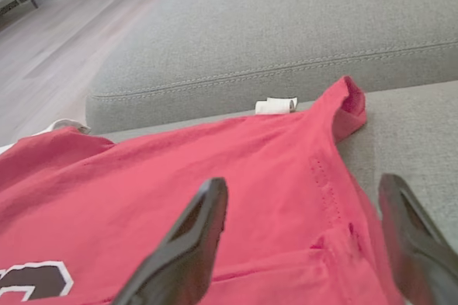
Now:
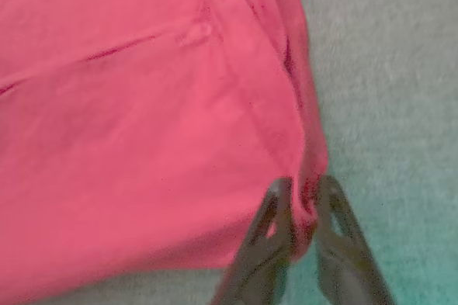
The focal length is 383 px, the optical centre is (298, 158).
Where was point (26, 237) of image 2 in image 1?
out of view
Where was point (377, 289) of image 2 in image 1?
on the gripper
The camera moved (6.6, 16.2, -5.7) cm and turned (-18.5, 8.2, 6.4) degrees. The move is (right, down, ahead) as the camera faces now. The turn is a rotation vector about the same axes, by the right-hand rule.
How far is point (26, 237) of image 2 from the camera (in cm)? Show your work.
Match in image 1: out of view, so can't triangulate
Depth by eye ~ 11.9 cm
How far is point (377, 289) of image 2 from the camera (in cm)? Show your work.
Match in image 1: it moves with the camera, so can't triangulate
Depth by eye ~ 6.9 cm
